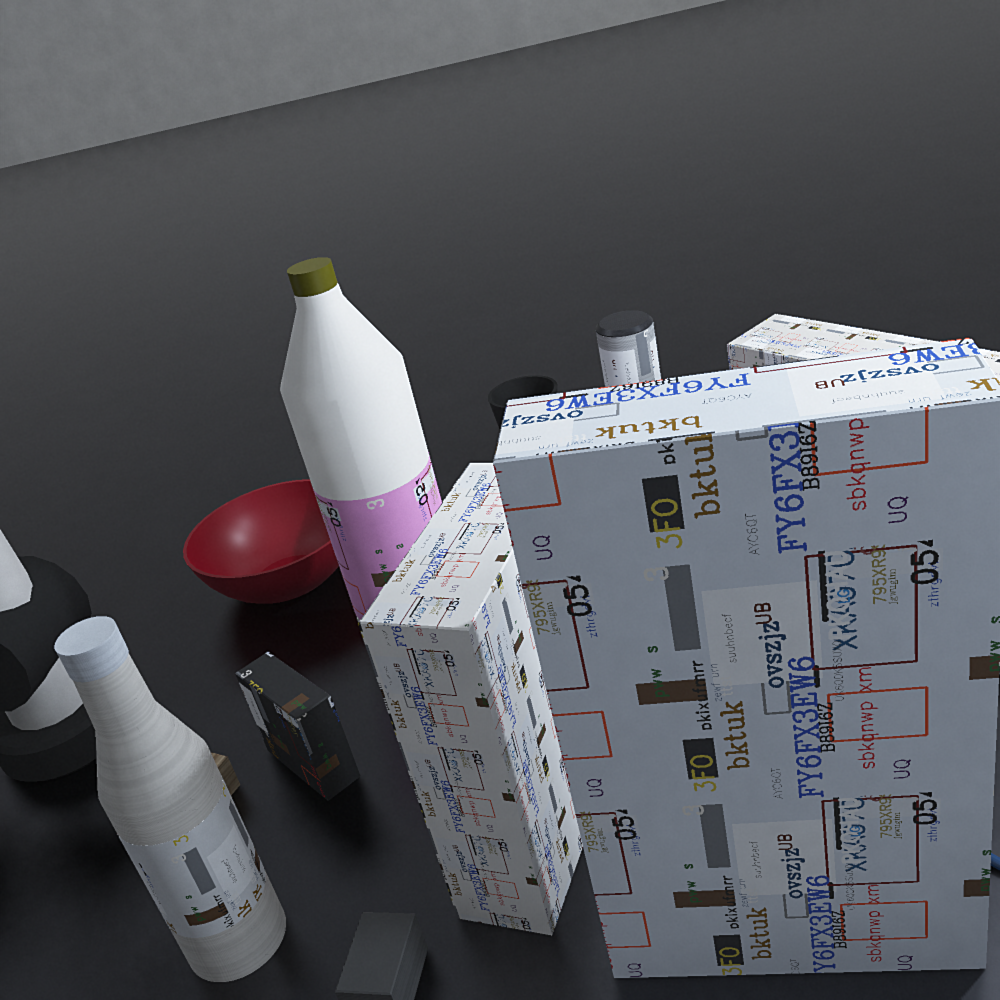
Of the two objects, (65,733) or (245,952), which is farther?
(65,733)

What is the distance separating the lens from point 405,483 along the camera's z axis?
75.1 centimetres

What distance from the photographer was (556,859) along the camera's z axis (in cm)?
59.9

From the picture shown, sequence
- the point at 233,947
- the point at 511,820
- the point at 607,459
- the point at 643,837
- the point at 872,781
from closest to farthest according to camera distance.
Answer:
the point at 607,459 < the point at 872,781 < the point at 643,837 < the point at 511,820 < the point at 233,947

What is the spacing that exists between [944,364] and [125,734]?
415 mm

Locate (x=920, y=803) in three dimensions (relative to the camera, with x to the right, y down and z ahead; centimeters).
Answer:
(18.7, 13.5, 47.4)

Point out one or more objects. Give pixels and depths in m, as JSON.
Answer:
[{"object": "bowl", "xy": [263, 545], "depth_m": 1.005}, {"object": "box", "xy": [299, 724], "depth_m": 0.685}]

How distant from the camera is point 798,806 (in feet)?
1.586

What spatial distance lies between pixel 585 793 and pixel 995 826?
0.864ft

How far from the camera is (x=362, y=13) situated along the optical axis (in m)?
3.381

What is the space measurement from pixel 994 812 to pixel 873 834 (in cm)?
16.3

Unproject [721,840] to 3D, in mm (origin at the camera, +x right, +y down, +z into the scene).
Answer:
(104, 160, 500)

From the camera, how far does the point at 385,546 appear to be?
0.765m

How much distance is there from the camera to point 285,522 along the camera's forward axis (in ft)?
3.321

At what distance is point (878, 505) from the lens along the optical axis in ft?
1.304

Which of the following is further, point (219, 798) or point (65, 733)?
point (65, 733)

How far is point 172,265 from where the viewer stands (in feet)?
6.579

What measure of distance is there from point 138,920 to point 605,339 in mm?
603
